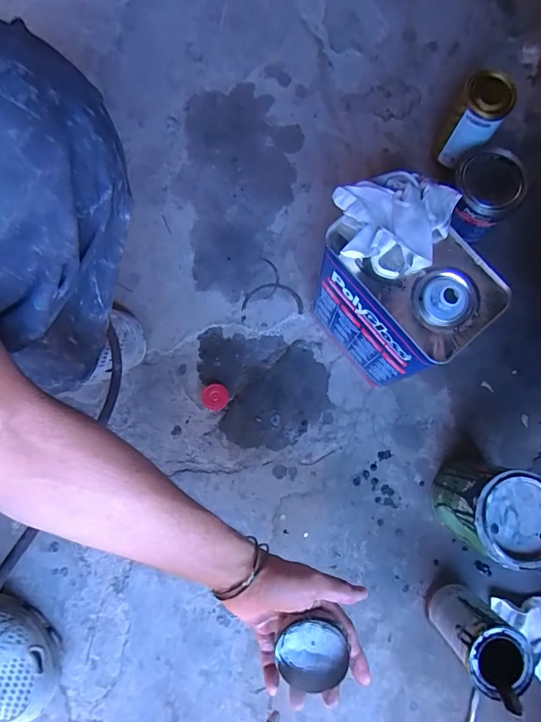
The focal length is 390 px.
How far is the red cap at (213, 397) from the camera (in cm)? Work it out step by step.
Edges: (200, 397), (229, 397)
Actual span ≈ 4.4 cm
Span in pixels = 229 - 200 = 29 px
Depth = focal length × actual span / span in pixels = 390 × 4.4 / 29 = 59.2 cm
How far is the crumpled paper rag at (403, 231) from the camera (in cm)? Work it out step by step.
Edges: (332, 197), (460, 197)
Actual span ≈ 11.8 cm
Span in pixels = 460 - 332 = 128 px
Depth = focal length × actual span / span in pixels = 390 × 11.8 / 128 = 36.0 cm
